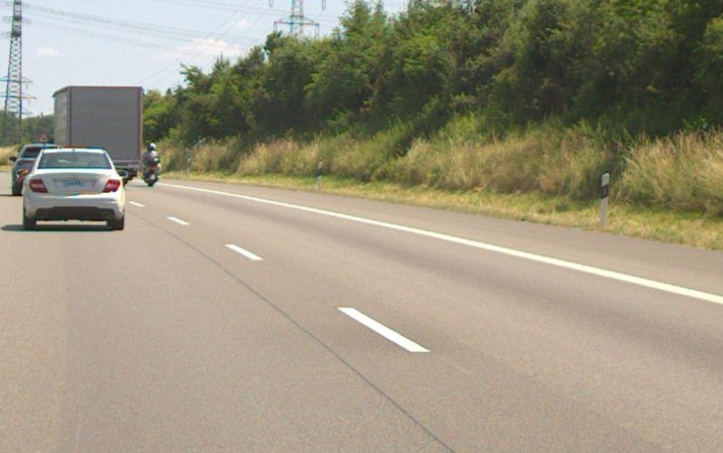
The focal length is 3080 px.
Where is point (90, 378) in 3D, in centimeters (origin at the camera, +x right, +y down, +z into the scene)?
(-172, 96, 1957)

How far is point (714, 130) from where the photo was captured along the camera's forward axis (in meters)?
74.7

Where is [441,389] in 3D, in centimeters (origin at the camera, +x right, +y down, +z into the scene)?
(50, 100, 1917)

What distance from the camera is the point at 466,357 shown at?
2244 centimetres

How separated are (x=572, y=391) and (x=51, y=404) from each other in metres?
3.44

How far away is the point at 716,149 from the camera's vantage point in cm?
6860

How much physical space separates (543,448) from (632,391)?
12.6 ft

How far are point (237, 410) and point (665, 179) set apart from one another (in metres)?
52.5

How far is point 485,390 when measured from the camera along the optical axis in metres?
19.3

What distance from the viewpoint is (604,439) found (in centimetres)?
1635

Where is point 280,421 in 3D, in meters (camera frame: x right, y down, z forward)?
(-0.45, 1.07, 17.05)

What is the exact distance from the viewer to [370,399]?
60.7 ft

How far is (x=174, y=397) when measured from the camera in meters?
18.4

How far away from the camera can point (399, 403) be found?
1815 cm

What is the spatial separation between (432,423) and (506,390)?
2394 millimetres

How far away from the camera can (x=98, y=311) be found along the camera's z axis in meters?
27.6
